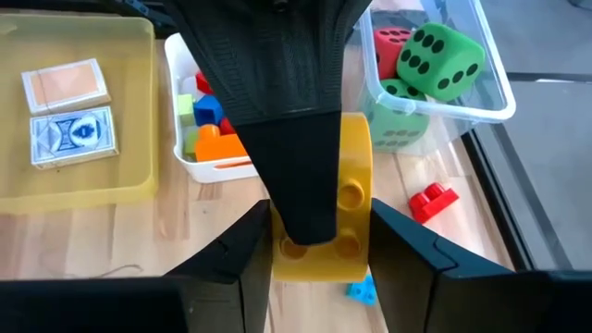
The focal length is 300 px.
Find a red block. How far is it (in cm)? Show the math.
Pixel: (428, 203)
Edge pixels: (413, 213), (449, 189)
Size in pixels = √((449 - 413)² + (213 - 189)²) = 43 px
Real size ≈ 6.4 cm
Distance from the camera = focal length · real size / size in pixels = 300 · 6.4 / 43 = 44.7 cm
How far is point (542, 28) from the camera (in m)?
2.295
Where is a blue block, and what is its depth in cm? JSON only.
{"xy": [208, 114], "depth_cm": 39.6}
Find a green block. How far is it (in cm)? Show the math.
Pixel: (440, 63)
Edge pixels: (407, 42), (473, 81)
Size in pixels = √((473 - 407)² + (81 - 42)²) = 77 px
Real size ≈ 10.4 cm
Distance from the camera = focal length · real size / size in pixels = 300 · 10.4 / 77 = 40.5 cm
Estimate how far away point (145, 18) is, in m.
0.444
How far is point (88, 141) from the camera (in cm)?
37.5
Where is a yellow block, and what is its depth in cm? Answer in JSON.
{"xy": [331, 262], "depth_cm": 9.9}
